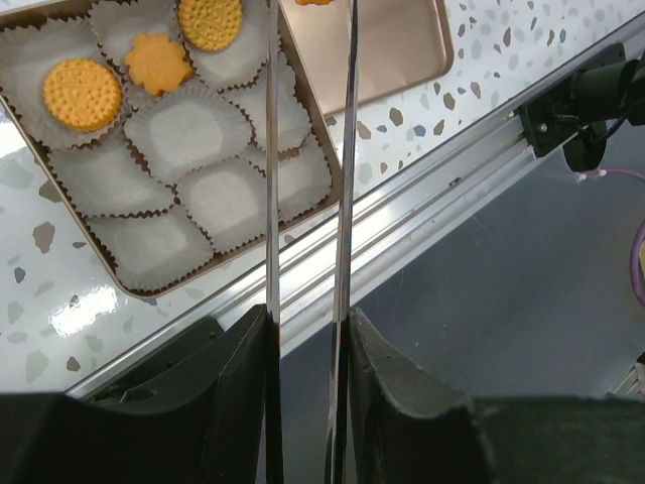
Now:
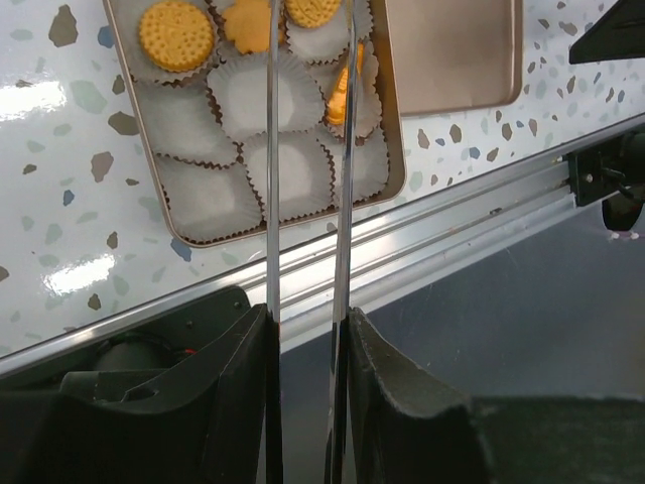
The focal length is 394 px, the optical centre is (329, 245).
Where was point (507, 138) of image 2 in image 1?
[451, 108]
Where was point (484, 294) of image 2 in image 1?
[459, 266]
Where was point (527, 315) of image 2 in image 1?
[507, 274]
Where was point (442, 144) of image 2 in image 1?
[385, 130]
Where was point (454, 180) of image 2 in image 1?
[404, 163]
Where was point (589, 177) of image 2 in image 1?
[543, 127]
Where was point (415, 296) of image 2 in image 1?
[389, 284]
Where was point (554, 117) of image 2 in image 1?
[496, 74]
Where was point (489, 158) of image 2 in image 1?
[436, 132]
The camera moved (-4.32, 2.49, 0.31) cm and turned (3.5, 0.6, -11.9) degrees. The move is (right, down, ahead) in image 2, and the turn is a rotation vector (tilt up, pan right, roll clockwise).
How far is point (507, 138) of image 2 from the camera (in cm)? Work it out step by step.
Same point in image 1: (451, 108)
Lens distortion: small
With the camera's turn undone = (451, 108) rotated by (-3.5, -0.6, 11.9) degrees = (467, 162)
Disparity in x = 467 - 507 = -40 px
Pixels from centre = 467 - 329 = 138 px
Depth = (focal length * move right - pixels from centre * move ahead) / disparity = (394 * (-4.32) - 138 * 0.31) / (-40) = (-1702.08 - 42.78) / (-40) = -1744.86 / (-40) = 43.6 cm
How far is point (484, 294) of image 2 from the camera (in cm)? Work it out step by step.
Same point in image 1: (459, 266)
Lens distortion: small
With the camera's turn undone = (459, 266) rotated by (-3.5, -0.6, 11.9) degrees = (446, 316)
Disparity in x = 446 - 484 = -38 px
Pixels from centre = 446 - 329 = 117 px
Depth = (focal length * move right - pixels from centre * move ahead) / disparity = (394 * (-4.32) - 117 * 0.31) / (-38) = (-1702.08 - 36.27) / (-38) = -1738.35 / (-38) = 45.7 cm
